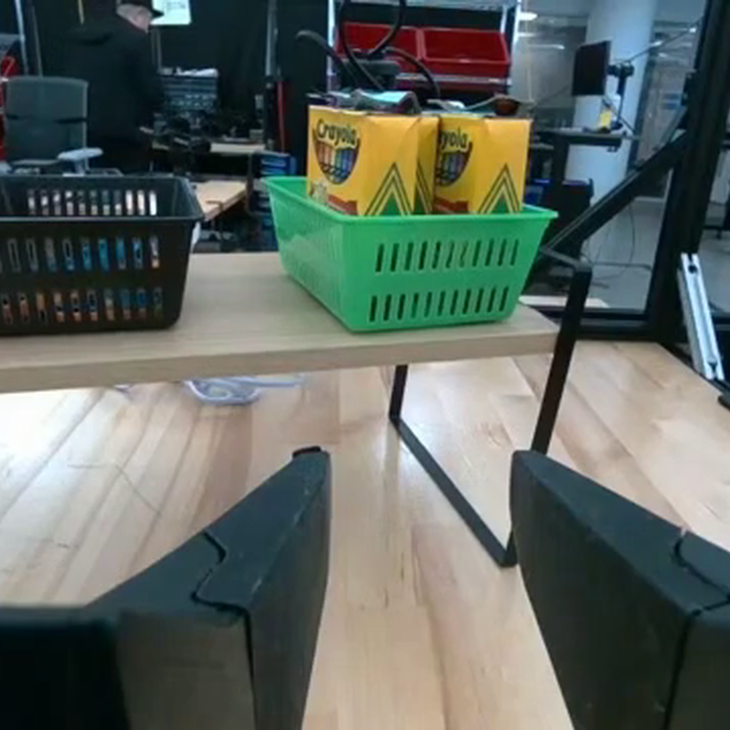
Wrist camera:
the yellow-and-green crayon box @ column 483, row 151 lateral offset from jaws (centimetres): right 4.5
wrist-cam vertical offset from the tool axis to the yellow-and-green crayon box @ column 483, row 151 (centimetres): up 4.8
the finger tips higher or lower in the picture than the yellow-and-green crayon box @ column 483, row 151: lower
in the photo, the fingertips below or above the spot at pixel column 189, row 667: above
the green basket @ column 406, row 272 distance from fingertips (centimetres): 20.3
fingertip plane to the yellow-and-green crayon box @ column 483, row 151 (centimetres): 22.6
